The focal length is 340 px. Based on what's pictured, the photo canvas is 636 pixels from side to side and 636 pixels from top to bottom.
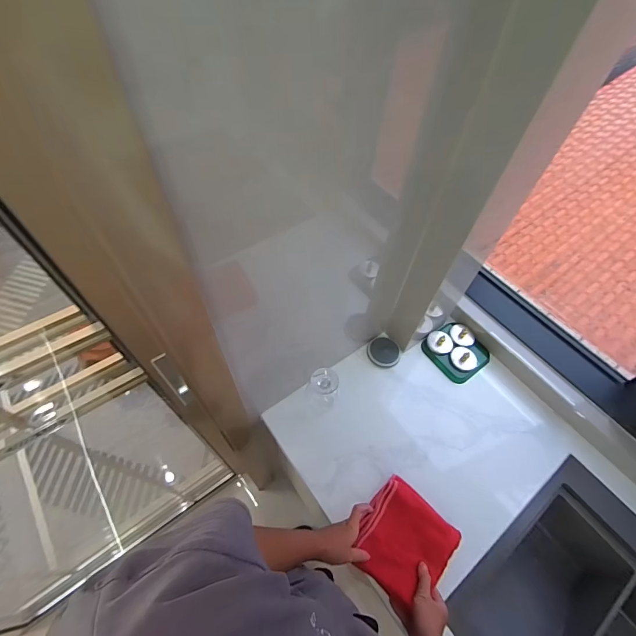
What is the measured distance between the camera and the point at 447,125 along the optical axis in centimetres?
50.4

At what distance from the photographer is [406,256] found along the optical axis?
71.8 centimetres

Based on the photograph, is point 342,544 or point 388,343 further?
point 388,343

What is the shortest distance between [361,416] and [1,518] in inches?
61.67

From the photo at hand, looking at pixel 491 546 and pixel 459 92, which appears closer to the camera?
pixel 459 92

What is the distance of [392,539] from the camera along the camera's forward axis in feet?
2.17

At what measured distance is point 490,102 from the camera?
1.459 feet

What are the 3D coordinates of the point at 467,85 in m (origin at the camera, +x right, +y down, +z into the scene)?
(0.200, -0.311, 0.456)

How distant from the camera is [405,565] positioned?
0.64 metres

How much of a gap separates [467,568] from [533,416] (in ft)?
1.29

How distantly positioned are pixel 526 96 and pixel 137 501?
178.8 cm

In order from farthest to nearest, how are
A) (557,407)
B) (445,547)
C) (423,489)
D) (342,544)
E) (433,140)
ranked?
(557,407), (423,489), (445,547), (342,544), (433,140)

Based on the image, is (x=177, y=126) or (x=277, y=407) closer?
(x=177, y=126)

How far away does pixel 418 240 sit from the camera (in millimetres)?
673

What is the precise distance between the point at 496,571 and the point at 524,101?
2.726 feet

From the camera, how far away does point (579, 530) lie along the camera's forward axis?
779 mm

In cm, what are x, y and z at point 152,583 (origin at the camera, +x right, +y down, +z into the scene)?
(-9.5, 15.3, 19.7)

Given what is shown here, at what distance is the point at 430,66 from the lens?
482mm

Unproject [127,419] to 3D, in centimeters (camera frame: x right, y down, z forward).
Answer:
(-85.6, 45.6, 153.2)

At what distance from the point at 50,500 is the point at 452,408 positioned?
163.6 centimetres

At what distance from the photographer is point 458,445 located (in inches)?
32.02

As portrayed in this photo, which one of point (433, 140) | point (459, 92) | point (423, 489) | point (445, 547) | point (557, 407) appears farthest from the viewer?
point (557, 407)

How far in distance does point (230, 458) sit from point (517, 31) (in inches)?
56.27
